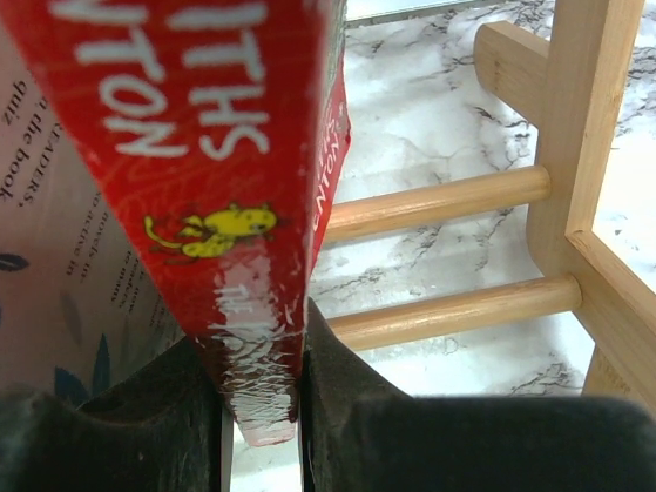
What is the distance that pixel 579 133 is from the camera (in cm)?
18.3

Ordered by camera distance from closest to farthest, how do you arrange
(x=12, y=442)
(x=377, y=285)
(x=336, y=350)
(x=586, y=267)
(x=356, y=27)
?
(x=12, y=442) < (x=336, y=350) < (x=586, y=267) < (x=377, y=285) < (x=356, y=27)

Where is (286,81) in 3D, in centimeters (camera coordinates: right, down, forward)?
(-0.4, -1.4, 4.3)

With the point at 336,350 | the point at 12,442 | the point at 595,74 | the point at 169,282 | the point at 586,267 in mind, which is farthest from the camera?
the point at 586,267

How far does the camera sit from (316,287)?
0.804 feet

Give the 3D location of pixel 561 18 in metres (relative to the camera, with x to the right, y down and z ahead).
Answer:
(0.080, -0.078, 0.179)

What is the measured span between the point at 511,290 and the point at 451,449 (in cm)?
18.4

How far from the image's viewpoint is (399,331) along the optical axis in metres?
0.201

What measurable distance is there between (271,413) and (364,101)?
18.0 centimetres

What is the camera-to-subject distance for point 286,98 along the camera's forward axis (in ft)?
0.146

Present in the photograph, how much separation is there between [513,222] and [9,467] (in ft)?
0.816

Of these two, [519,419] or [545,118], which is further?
[545,118]

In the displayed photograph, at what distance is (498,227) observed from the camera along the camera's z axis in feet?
0.826

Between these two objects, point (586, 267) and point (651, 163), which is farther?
point (651, 163)

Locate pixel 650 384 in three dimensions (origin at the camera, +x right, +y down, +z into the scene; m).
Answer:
(0.103, 0.044, 0.170)

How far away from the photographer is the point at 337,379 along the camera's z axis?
8.5 cm

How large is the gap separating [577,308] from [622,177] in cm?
9.0

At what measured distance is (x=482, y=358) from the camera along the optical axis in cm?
24.2

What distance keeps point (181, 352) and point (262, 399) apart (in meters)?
0.025

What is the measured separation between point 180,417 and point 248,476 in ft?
0.619

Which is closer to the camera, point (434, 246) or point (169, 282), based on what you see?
point (169, 282)

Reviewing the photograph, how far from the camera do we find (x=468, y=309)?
0.203 meters

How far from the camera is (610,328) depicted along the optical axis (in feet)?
0.617
